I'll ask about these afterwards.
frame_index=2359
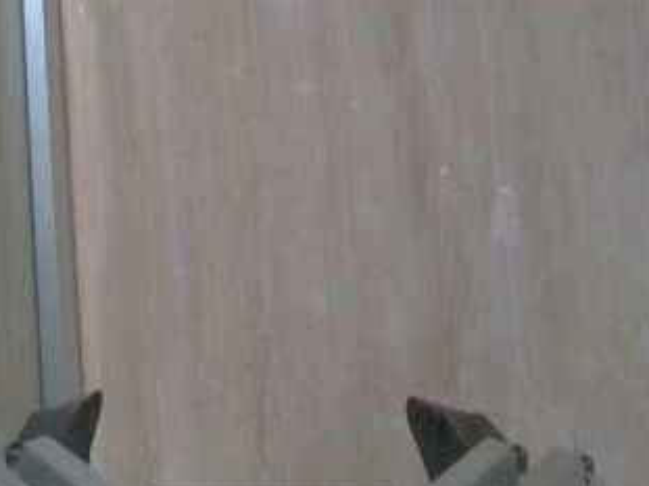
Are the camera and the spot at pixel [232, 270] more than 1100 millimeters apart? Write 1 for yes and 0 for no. 0
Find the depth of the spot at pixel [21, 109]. 647 millimeters.
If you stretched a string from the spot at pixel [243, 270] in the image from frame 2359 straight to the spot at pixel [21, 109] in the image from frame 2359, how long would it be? 256 millimeters.
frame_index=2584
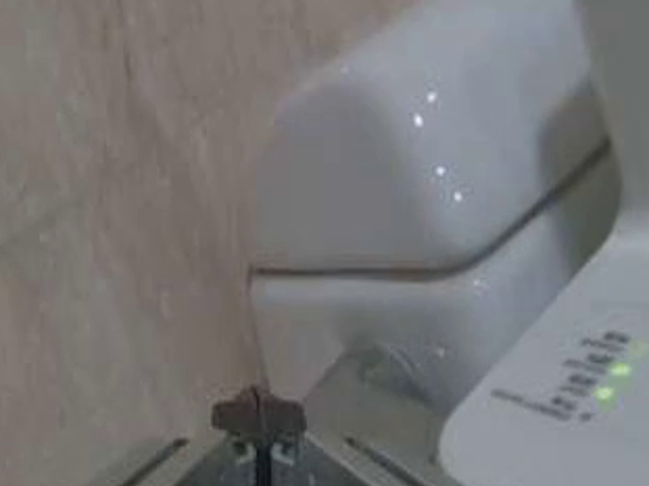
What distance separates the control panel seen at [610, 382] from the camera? 182 millimeters.
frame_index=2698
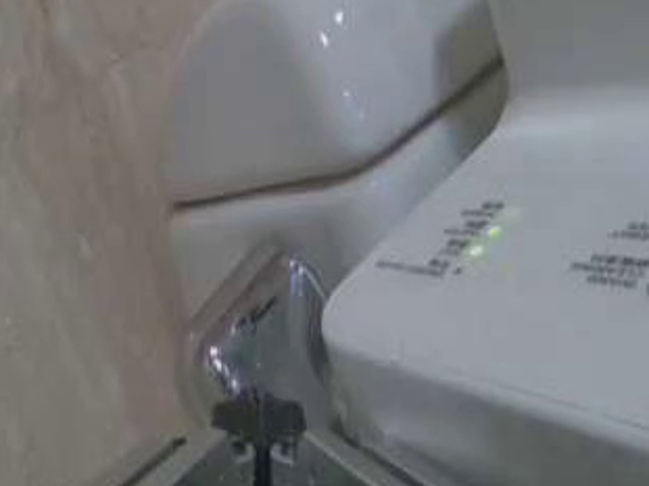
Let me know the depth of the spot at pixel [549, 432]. 135 millimeters.
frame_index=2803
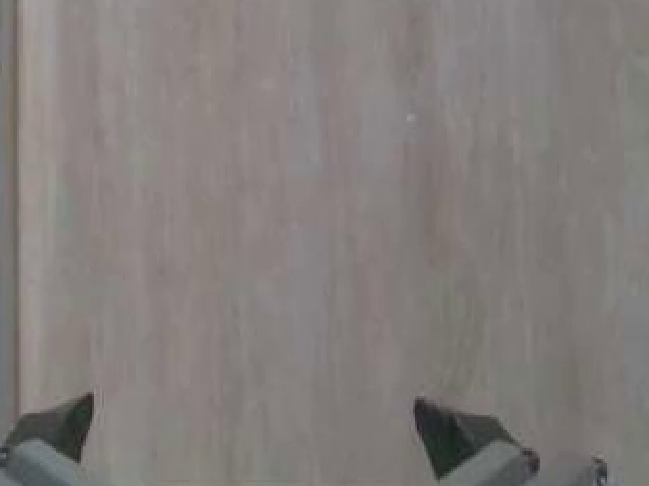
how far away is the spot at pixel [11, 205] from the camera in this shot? 545 millimeters.
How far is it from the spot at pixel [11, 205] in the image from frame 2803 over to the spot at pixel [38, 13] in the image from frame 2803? 133 millimeters.
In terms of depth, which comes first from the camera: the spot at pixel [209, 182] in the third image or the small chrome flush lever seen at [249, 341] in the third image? The small chrome flush lever seen at [249, 341] in the third image.
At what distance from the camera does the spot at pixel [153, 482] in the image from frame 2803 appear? 543 millimeters.
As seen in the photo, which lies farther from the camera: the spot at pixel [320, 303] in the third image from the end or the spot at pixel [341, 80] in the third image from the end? The spot at pixel [320, 303] in the third image from the end.
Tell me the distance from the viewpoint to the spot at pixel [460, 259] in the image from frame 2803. 591 millimeters.
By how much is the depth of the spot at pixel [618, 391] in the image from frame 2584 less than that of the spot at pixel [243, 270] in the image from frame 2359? 500 millimeters.
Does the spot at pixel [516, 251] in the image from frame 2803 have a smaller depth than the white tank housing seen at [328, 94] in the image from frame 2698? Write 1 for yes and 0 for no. 0
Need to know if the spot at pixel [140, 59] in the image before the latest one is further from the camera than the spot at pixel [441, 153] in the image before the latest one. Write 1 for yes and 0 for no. 1
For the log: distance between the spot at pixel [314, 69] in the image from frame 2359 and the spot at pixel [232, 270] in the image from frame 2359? 176 millimeters.
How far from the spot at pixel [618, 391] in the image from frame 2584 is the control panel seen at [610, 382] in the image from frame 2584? 3 millimeters.
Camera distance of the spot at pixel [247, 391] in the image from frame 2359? 666 millimeters.
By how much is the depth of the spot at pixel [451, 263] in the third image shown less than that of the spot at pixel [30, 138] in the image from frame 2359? 470 millimeters.
